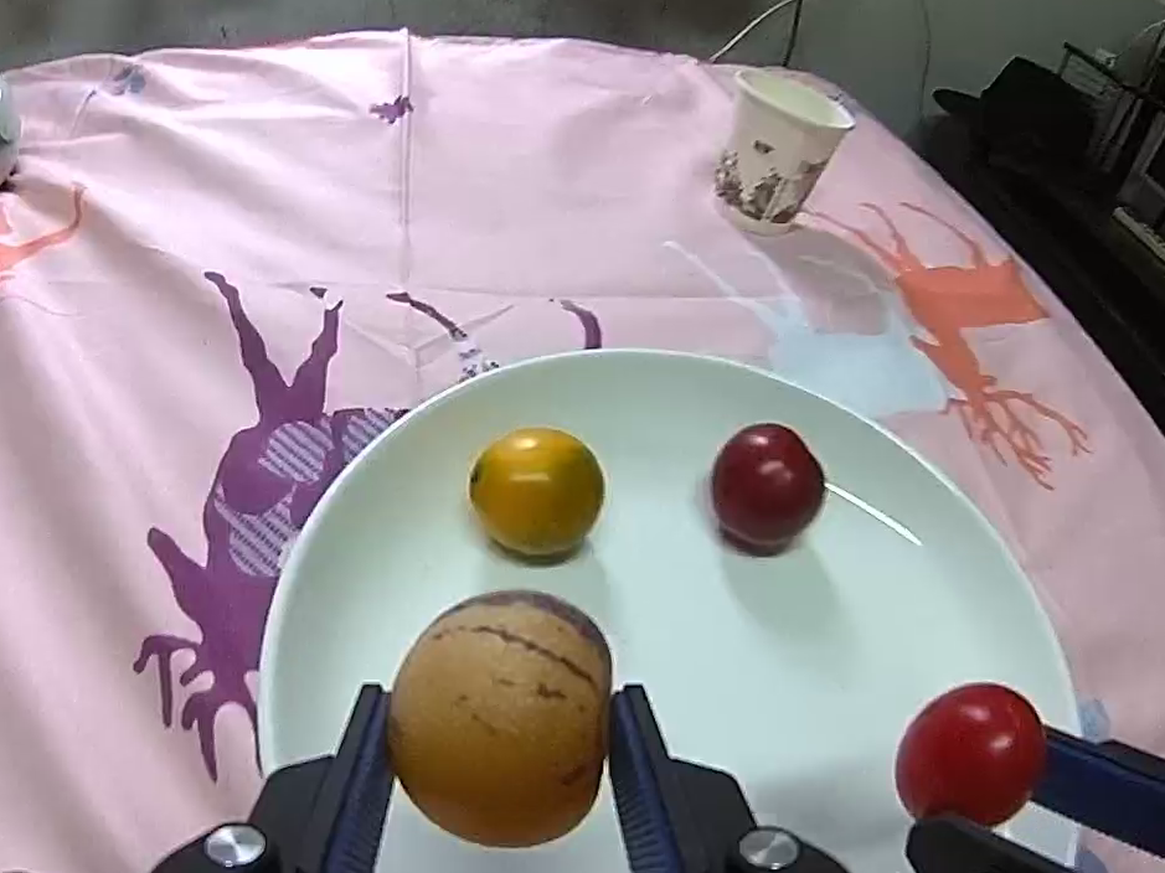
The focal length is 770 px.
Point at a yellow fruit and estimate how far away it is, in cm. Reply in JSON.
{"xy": [537, 492], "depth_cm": 22.2}
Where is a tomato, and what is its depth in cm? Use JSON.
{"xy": [972, 753], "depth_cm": 11.3}
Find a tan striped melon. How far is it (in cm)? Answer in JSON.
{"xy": [500, 722], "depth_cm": 10.1}
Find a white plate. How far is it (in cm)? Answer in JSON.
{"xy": [934, 592], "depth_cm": 24.8}
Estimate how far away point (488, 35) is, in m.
0.941
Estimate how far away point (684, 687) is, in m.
0.224
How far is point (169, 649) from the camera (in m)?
0.205
